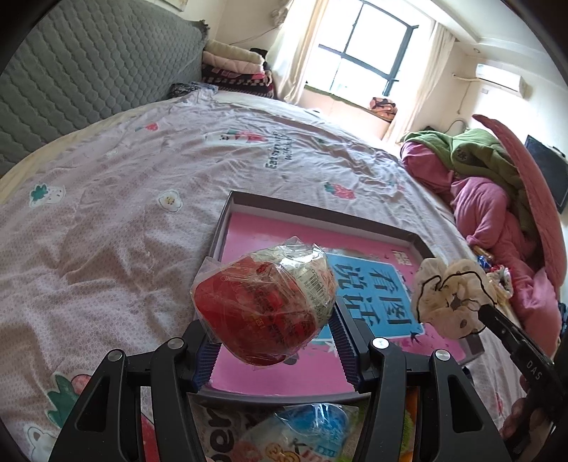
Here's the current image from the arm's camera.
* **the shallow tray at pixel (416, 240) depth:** 31.5 centimeters
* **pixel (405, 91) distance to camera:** 216.8 centimeters
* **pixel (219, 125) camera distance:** 51.0 centimeters
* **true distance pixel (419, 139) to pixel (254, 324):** 113.4 centimeters
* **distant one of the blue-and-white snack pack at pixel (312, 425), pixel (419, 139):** pixel (419, 139)
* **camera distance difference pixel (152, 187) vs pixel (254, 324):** 17.1 centimeters
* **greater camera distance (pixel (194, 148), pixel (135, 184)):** pixel (194, 148)
